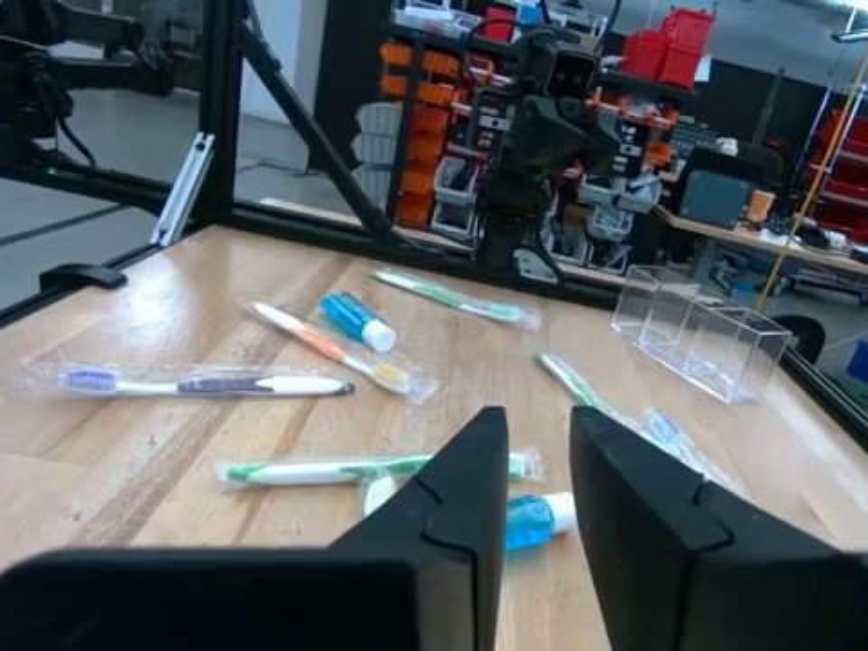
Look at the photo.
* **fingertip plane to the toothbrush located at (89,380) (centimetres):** 23.3
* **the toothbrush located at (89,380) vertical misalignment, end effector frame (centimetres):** down by 10.2
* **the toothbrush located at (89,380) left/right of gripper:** left
